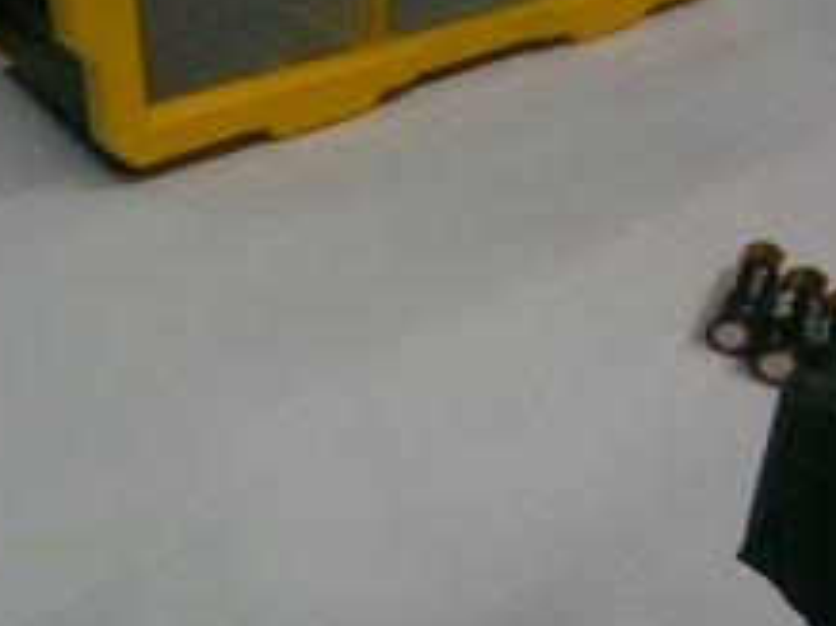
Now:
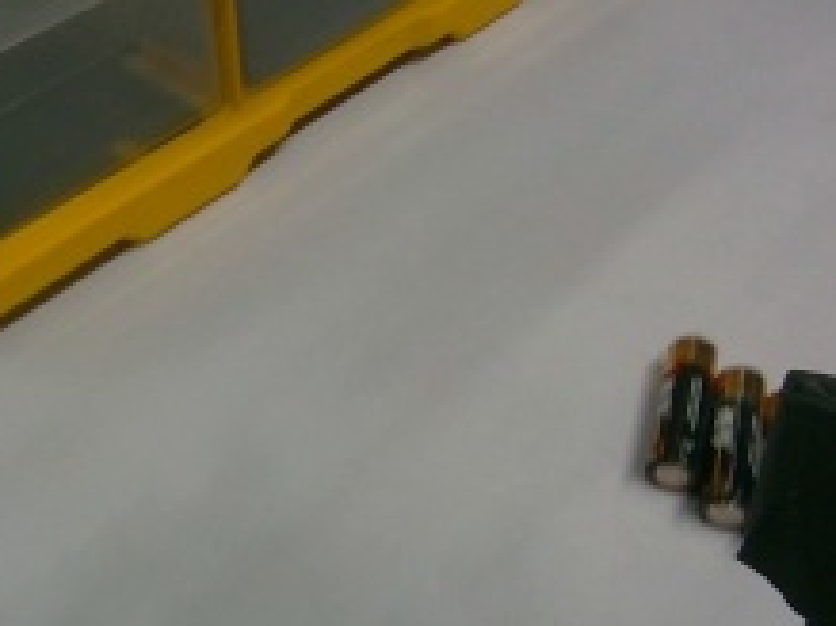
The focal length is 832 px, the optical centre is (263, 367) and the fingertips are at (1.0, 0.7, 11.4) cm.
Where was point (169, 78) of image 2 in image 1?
[320, 20]
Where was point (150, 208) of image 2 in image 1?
[291, 107]
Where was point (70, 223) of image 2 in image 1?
[223, 99]
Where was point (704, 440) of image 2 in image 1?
[764, 310]
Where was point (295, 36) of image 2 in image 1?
[434, 9]
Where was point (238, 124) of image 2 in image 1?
[375, 56]
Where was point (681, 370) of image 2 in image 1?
[747, 263]
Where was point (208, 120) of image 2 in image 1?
[349, 49]
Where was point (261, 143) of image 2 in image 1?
[390, 82]
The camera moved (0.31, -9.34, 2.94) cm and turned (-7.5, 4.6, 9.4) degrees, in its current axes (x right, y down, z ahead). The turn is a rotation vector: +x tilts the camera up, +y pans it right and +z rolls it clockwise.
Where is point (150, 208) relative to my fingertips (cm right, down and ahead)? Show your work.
In image 1: (291, 107)
Lens distortion: small
Without the rotation = (291, 107) rotated by (7.5, -4.6, -9.4) degrees = (170, -14)
Disparity in y = -14 - 208 = -222 px
Pixels from centre = -14 - 367 = -381 px
Depth = (focal length * move down - pixels from centre * move ahead) / disparity = (832 * (-9.34) - (-381) * 2.94) / (-222) = (-7770.88 - (-1120.14)) / (-222) = -6650.74 / (-222) = 30.0 cm
Right of the camera = (x - centre x) * depth / focal length = (150 - 263) * 30.0 / 832 = -4.1 cm
Down from the camera = (y - centre y) * depth / focal length = (208 - 367) * 30.0 / 832 = -5.7 cm
From the fingertips = (right, down, depth) - fingertips = (-4.1, -5.7, 30.0) - (1.0, 0.7, 11.4) = (-5.1, -6.4, 18.6) cm
Between the fingers? no
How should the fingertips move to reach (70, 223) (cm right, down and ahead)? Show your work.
In image 1: (223, 99)
Lens distortion: small
Without the rotation = (223, 99) rotated by (7.5, -4.6, -9.4) degrees = (97, -13)
Disparity in y = -13 - 223 = -236 px
Pixels from centre = -13 - 367 = -380 px
Depth = (focal length * move down - pixels from centre * move ahead) / disparity = (832 * (-9.34) - (-380) * 2.94) / (-236) = (-7770.88 - (-1117.2)) / (-236) = -6653.68 / (-236) = 28.2 cm
Right of the camera = (x - centre x) * depth / focal length = (70 - 263) * 28.2 / 832 = -6.5 cm
Down from the camera = (y - centre y) * depth / focal length = (223 - 367) * 28.2 / 832 = -4.9 cm
From the fingertips = (right, down, depth) - fingertips = (-6.5, -4.9, 28.2) - (1.0, 0.7, 11.4) = (-7.5, -5.6, 16.8) cm
Between the fingers? no
